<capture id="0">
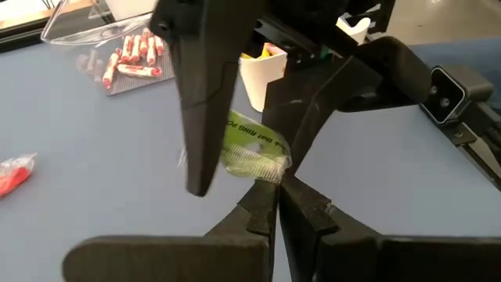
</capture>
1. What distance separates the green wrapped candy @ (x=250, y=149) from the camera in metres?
0.106
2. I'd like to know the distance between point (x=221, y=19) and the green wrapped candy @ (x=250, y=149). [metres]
0.050
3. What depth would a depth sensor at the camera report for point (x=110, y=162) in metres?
0.295
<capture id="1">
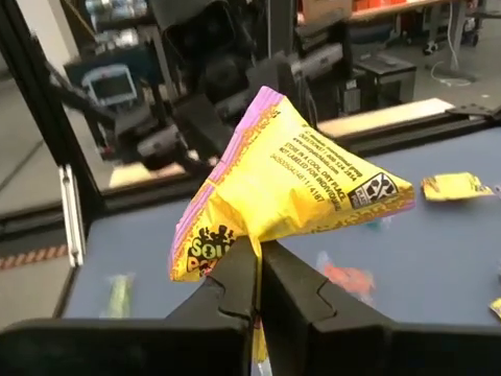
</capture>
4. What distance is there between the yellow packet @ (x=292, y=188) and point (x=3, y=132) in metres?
5.064
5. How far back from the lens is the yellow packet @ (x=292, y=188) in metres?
0.099
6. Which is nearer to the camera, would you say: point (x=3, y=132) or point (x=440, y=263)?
point (x=440, y=263)
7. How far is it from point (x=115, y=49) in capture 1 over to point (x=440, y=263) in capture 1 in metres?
2.404
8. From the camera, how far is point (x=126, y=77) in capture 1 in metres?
2.280
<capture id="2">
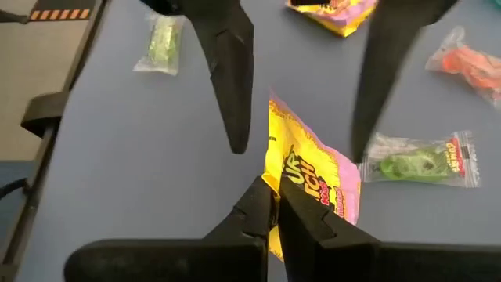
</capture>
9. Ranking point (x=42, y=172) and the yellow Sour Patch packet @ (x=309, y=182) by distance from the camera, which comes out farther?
point (x=42, y=172)
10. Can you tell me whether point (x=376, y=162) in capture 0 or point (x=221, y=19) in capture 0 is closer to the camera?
point (x=221, y=19) in capture 0
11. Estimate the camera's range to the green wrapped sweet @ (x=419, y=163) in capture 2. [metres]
0.171
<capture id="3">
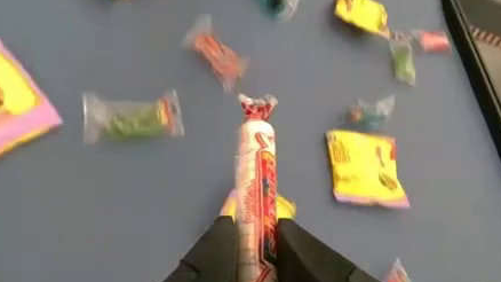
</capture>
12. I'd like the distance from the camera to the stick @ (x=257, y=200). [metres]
0.104
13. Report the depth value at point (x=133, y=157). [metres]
0.281
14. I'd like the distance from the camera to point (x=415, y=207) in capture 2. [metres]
0.163
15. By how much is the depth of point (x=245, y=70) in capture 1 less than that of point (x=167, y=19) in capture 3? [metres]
0.115
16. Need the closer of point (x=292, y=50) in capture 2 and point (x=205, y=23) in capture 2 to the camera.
point (x=205, y=23) in capture 2
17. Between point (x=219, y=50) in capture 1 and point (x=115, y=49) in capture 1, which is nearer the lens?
point (x=219, y=50) in capture 1
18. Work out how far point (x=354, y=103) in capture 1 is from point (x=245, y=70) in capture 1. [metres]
2.148
